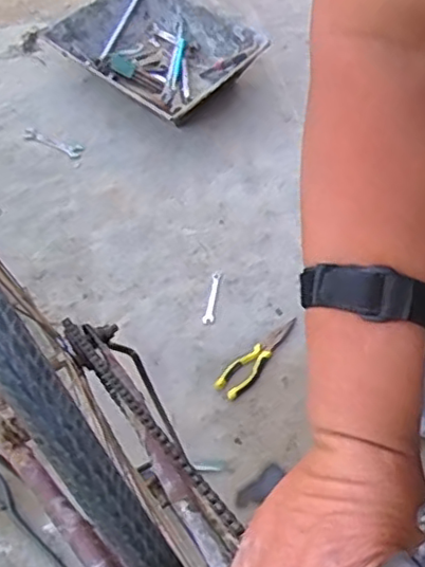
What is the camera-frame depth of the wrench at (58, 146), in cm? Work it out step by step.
Edge pixels: (23, 133), (82, 154)
True span across the view ≈ 14.0 cm
Span in pixels = √((82 − 23)² + (154 − 133)²) = 63 px
Focal length ≈ 660 px
Depth = focal length × true span / span in pixels = 660 × 14.0 / 63 = 146.7 cm
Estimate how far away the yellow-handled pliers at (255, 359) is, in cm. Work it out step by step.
Edge pixels: (220, 389), (292, 318)
True span across the view ≈ 17.6 cm
Span in pixels = √((292 − 220)² + (389 − 318)²) = 101 px
Depth = focal length × true span / span in pixels = 660 × 17.6 / 101 = 115.0 cm
